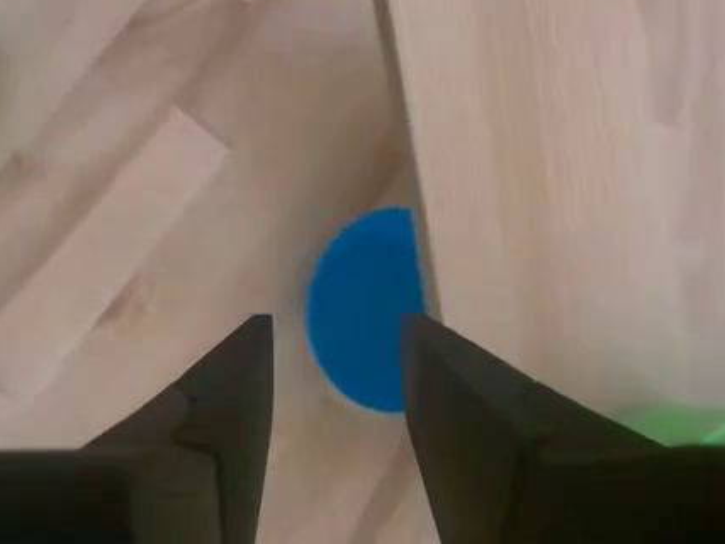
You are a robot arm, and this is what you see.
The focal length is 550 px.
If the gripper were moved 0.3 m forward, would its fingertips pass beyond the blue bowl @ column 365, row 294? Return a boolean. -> True
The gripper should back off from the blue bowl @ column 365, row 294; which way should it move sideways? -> Left
